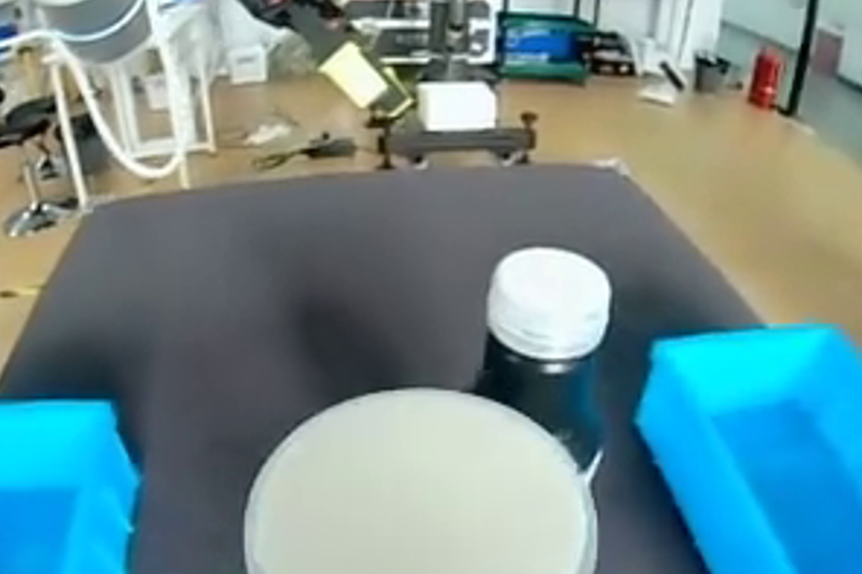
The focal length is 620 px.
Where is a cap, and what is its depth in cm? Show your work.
Location: (551, 295)
Edge pixels: (489, 292), (606, 315)
Apparent size = √((606 − 489)² + (315 − 292)²) = 119 px
Physical size ≈ 3.9 cm
Depth = focal length × physical size / apparent size = 620 × 3.9 / 119 = 20.3 cm
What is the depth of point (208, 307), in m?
0.505
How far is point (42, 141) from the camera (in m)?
2.402
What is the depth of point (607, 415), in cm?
43.1
